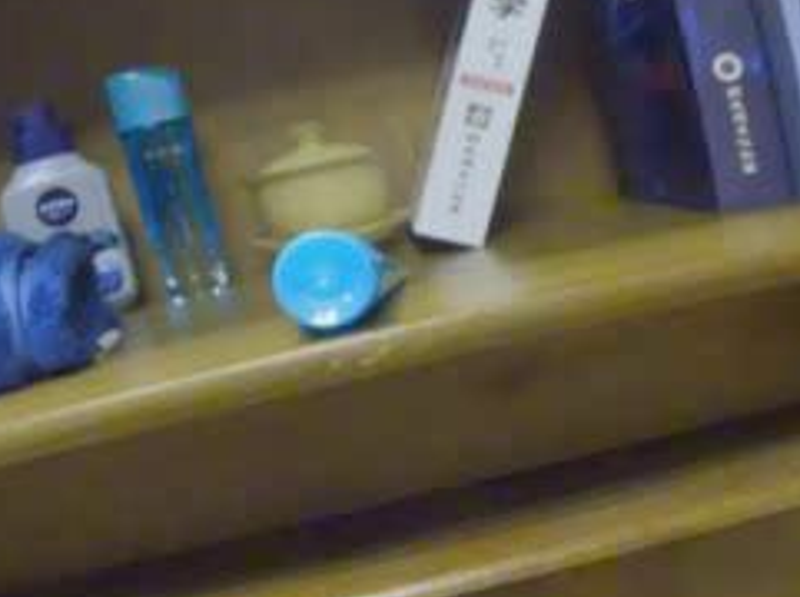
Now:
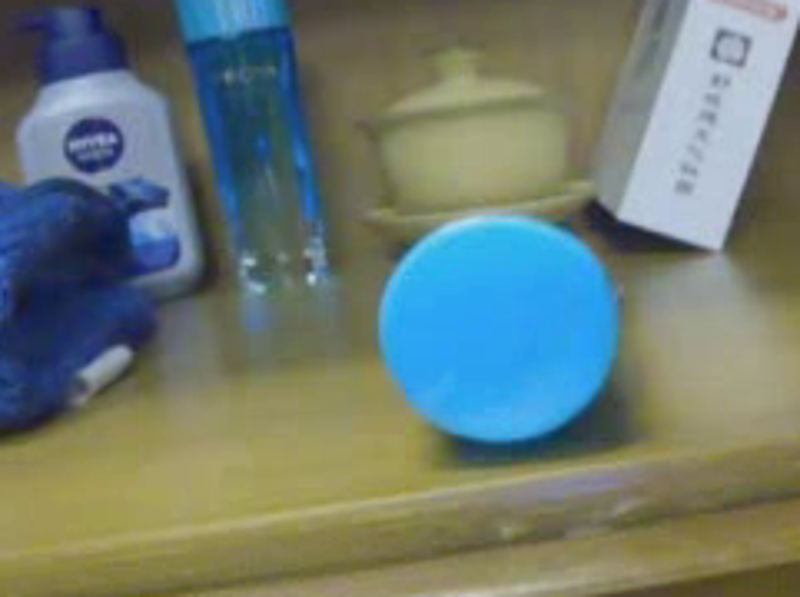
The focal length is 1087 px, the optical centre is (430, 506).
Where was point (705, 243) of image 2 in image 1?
[472, 243]
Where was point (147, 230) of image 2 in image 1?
[104, 264]
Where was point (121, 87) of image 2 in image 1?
[72, 165]
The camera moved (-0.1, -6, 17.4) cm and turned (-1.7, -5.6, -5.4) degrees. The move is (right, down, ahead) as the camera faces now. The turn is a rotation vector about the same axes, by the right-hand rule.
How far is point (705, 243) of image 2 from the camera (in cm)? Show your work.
Match in image 1: (472, 243)
Lens distortion: too large to triangulate
Depth by eye ≈ 30.3 cm
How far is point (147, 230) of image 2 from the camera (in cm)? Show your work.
Match in image 1: (104, 264)
Lens distortion: too large to triangulate
Depth by eye ≈ 38.7 cm
